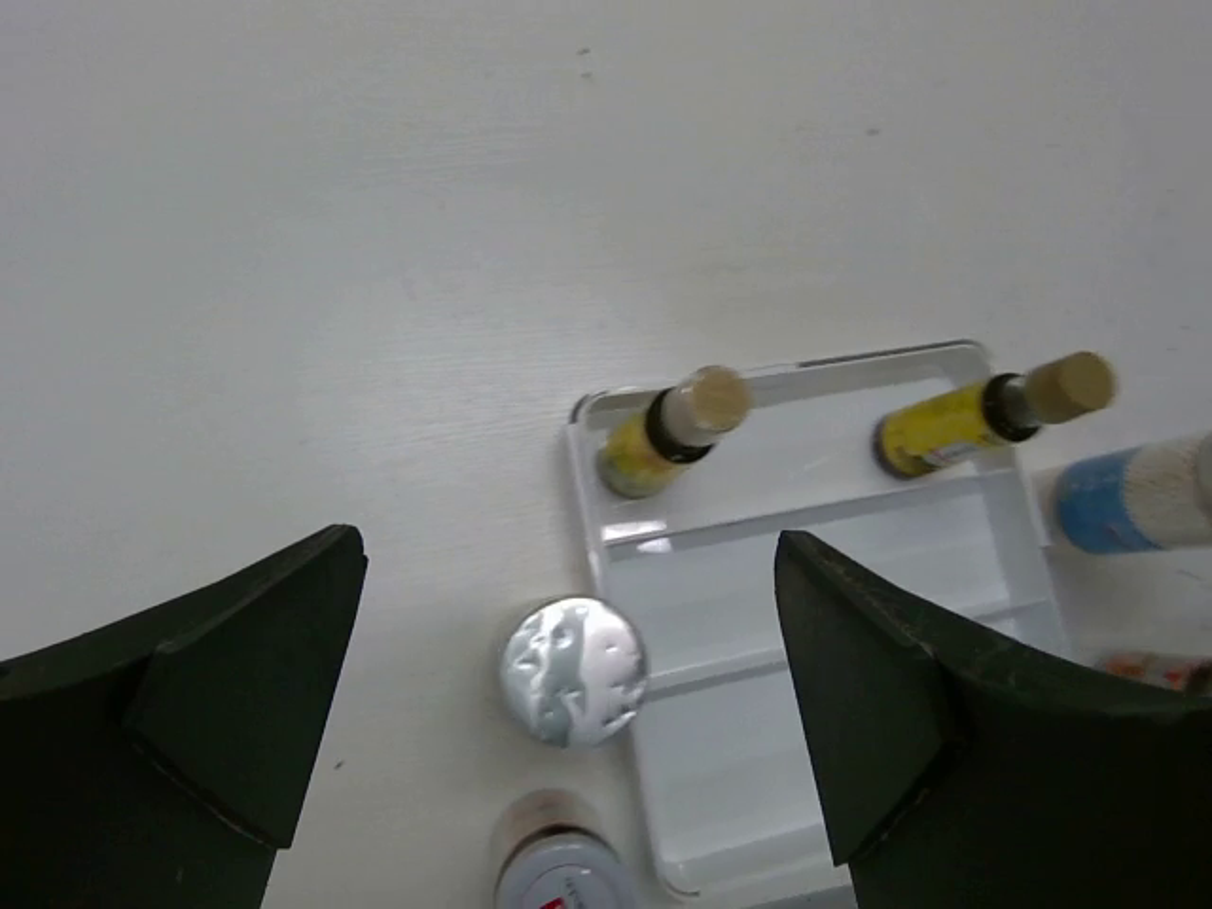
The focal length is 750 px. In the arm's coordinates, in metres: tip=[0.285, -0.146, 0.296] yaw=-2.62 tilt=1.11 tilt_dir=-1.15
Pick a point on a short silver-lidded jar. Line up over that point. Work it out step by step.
Short silver-lidded jar: at (574, 663)
Spot straight below the gripper: (493, 597)
Error right in the picture ≈ 0.024 m
Error up in the picture ≈ -0.030 m
Picture right, in the arm's axes = (cos(yaw), sin(yaw)) = (cos(-2.62), sin(-2.62)) = (-0.867, -0.498)
Picture up, in the arm's axes = (-sin(yaw), cos(yaw)) = (0.498, -0.867)
Move = error right × picture right + error up × picture up = 0.024 × (-0.867, -0.498) + (-0.030) × (0.498, -0.867) = (-0.036, 0.014) m
Goal = tip + move = (0.285, -0.146) + (-0.036, 0.014) = (0.249, -0.132) m
Distance to move = √((-0.036)² + 0.014²) = 0.039 m
Already lined up (within 0.02 m)? 0.039 ≥ 0.02, so no
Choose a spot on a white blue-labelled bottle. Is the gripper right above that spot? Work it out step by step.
White blue-labelled bottle: at (1133, 500)
Spot straight below the gripper: (493, 597)
Error right in the picture ≈ 0.338 m
Error up in the picture ≈ 0.048 m
Picture right, in the arm's axes = (cos(yaw), sin(yaw)) = (cos(-2.62), sin(-2.62)) = (-0.867, -0.498)
Picture up, in the arm's axes = (-sin(yaw), cos(yaw)) = (0.498, -0.867)
Move = error right × picture right + error up × picture up = 0.338 × (-0.867, -0.498) + 0.048 × (0.498, -0.867) = (-0.269, -0.210) m
Goal = tip + move = (0.285, -0.146) + (-0.269, -0.210) = (0.016, -0.356) m
Distance to move = √((-0.269)² + (-0.210)²) = 0.341 m
Lined up (within 0.02 m)? 0.341 ≥ 0.02, so no
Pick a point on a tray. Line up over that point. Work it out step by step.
Tray: at (678, 557)
Spot straight below the gripper: (493, 597)
Error right in the picture ≈ 0.108 m
Error up in the picture ≈ 0.023 m
Picture right, in the arm's axes = (cos(yaw), sin(yaw)) = (cos(-2.62), sin(-2.62)) = (-0.867, -0.498)
Picture up, in the arm's axes = (-sin(yaw), cos(yaw)) = (0.498, -0.867)
Move = error right × picture right + error up × picture up = 0.108 × (-0.867, -0.498) + 0.023 × (0.498, -0.867) = (-0.082, -0.074) m
Goal = tip + move = (0.285, -0.146) + (-0.082, -0.074) = (0.203, -0.220) m
Distance to move = √((-0.082)² + (-0.074)²) = 0.110 m
Already lined up (within 0.02 m)? 0.110 ≥ 0.02, so no
